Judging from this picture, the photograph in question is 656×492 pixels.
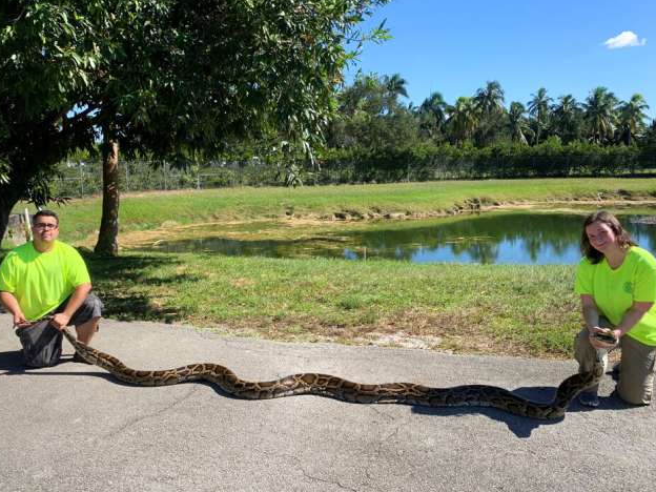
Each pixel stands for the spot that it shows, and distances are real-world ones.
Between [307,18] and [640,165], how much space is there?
6448cm

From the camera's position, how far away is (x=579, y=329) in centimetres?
743

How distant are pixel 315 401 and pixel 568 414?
2265 millimetres

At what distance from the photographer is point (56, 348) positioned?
6.38m

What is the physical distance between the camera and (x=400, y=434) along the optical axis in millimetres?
4693

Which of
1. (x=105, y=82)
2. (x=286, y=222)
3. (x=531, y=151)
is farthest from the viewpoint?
(x=531, y=151)

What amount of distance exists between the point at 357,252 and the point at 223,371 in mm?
16419

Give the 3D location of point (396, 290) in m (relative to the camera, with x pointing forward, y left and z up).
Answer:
(10.33, -1.25, -0.81)

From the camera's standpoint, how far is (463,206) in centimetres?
3985

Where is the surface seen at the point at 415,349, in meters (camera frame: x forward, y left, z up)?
(7.07, -1.09, -1.29)

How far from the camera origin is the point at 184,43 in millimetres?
8488

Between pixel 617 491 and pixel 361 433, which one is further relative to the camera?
pixel 361 433

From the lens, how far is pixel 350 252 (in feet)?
72.6

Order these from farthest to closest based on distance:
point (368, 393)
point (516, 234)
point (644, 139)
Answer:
point (644, 139), point (516, 234), point (368, 393)

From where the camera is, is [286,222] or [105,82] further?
[286,222]

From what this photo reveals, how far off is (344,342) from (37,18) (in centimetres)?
532

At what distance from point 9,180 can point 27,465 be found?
27.6ft

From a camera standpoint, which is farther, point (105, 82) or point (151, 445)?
point (105, 82)

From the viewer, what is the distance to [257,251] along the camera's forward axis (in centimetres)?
2253

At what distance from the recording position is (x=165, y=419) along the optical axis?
503cm

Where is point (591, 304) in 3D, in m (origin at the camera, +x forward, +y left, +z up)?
(5.31, -2.47, -0.55)

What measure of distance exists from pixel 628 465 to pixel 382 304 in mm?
5408

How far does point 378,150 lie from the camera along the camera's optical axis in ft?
197
